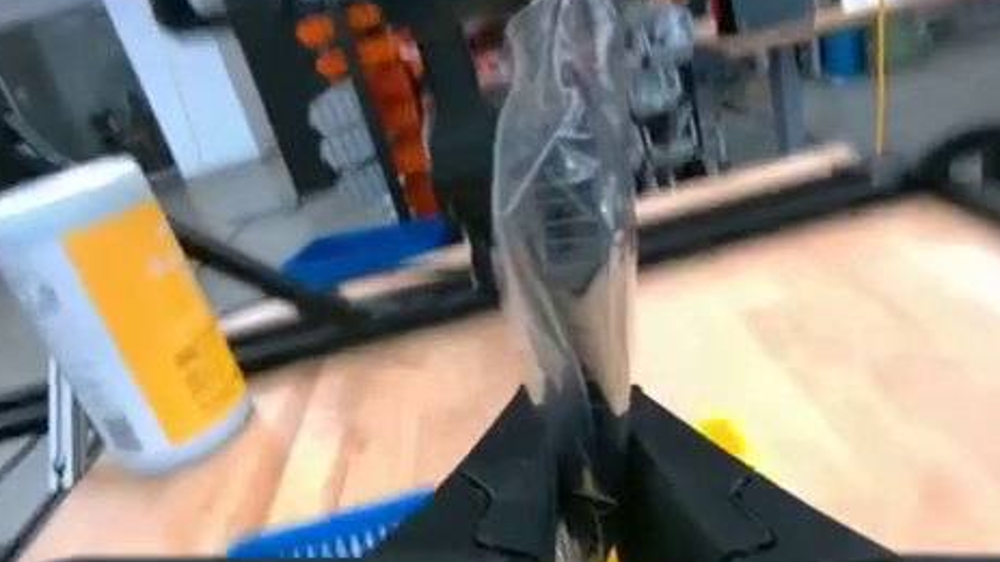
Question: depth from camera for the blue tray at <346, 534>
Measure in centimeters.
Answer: Somewhere near 31.9 centimeters.

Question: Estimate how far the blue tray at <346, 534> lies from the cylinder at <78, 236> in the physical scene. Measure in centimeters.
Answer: I get 27.7 centimeters.

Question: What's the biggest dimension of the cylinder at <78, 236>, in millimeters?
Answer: It measures roughly 217 millimeters.

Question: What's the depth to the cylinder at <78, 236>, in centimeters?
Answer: The depth is 44.3 centimeters.

